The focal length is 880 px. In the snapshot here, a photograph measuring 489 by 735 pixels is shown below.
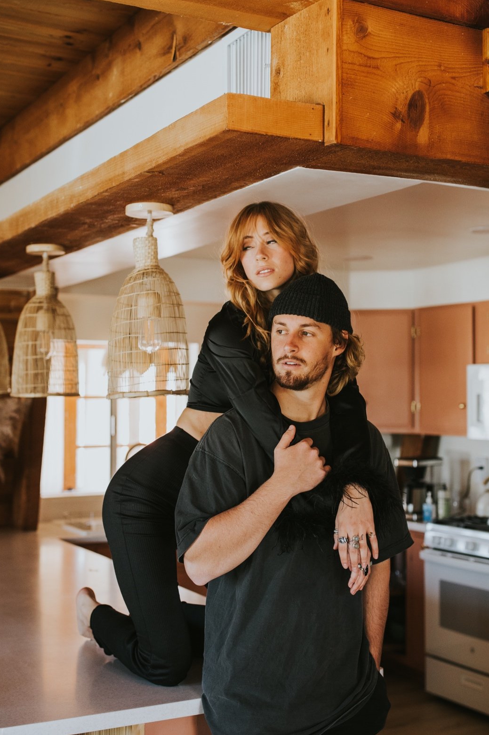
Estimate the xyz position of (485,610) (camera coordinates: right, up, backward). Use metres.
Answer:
(1.21, -1.22, -4.37)

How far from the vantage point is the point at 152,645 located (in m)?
2.06

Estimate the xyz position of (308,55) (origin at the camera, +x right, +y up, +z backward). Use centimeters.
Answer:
(12, 59, -166)

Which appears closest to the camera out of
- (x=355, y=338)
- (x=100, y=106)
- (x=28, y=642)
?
(x=355, y=338)

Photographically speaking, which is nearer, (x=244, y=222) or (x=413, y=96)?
(x=413, y=96)

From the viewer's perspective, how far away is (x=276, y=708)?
167 centimetres

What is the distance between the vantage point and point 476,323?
16.5 feet

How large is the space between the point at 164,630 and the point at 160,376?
674 mm

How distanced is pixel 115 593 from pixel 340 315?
1514 millimetres

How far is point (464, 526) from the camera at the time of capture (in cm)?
463

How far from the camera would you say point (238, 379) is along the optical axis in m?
1.87

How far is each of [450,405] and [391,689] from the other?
166cm

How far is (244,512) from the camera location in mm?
1657

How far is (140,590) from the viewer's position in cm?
212

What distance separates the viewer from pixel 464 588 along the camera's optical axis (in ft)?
14.8

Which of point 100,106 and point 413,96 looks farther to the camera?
point 100,106

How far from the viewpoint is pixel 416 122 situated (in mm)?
1704

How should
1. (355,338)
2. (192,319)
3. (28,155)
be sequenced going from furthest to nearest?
(192,319), (28,155), (355,338)

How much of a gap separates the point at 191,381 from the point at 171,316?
270 mm

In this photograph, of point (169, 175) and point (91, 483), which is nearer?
point (169, 175)

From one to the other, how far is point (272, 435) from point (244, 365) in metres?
0.20

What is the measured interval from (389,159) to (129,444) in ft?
13.2

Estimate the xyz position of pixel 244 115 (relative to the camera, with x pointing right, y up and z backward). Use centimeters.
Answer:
(0, 46, -161)
